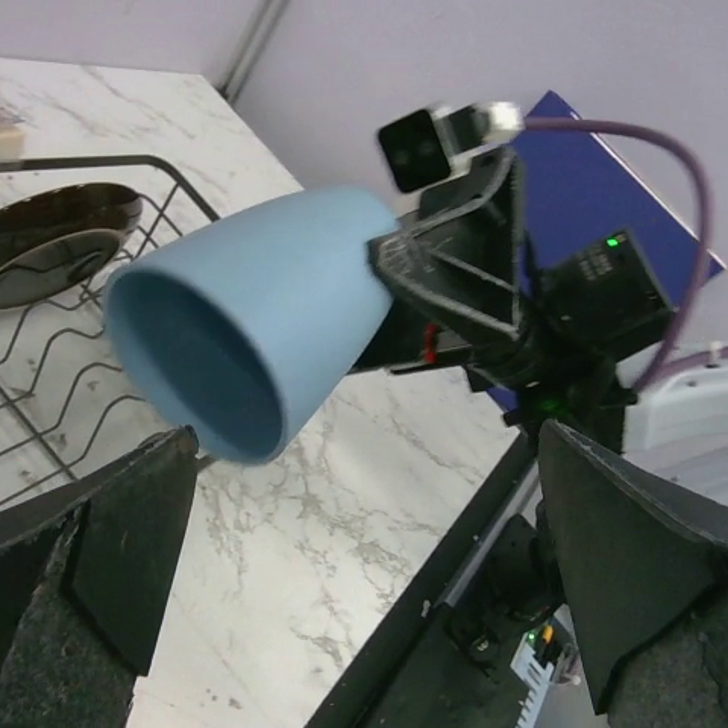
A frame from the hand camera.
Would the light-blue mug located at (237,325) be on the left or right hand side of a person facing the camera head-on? right
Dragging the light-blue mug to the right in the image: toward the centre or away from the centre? toward the centre
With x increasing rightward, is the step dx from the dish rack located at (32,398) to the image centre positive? yes
